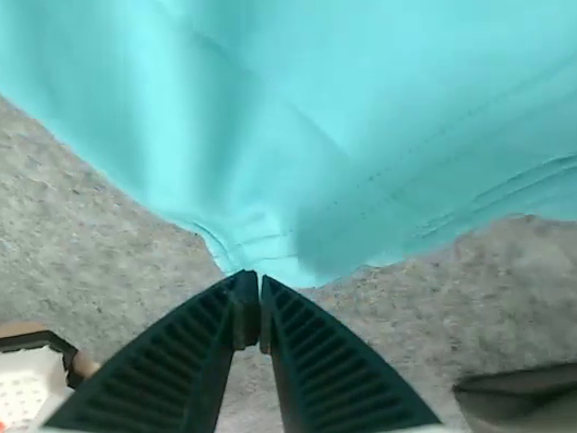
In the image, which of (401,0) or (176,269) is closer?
(401,0)

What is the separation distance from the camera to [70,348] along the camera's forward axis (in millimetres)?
247

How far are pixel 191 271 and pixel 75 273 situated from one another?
5.3 cm

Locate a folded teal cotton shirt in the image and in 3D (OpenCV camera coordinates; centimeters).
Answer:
[346,87], at (1.6, -3.6, 13.5)

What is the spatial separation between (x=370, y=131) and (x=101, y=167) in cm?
9.1

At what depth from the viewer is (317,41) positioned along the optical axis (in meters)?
0.13

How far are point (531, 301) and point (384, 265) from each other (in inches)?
2.16

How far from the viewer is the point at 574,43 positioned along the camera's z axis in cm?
12.6

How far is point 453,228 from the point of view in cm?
15.2

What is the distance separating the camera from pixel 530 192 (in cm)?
14.1

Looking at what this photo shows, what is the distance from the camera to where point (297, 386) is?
9.2 centimetres

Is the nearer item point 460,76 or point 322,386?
point 322,386

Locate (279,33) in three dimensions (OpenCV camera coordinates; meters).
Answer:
(-0.002, -0.049, 0.130)

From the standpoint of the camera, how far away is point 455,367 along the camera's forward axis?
20.8cm

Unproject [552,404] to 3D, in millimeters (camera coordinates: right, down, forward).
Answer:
(101, 72, 189)

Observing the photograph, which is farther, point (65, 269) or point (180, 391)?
point (65, 269)

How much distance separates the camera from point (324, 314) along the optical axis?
114mm

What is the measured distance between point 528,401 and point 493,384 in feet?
0.05
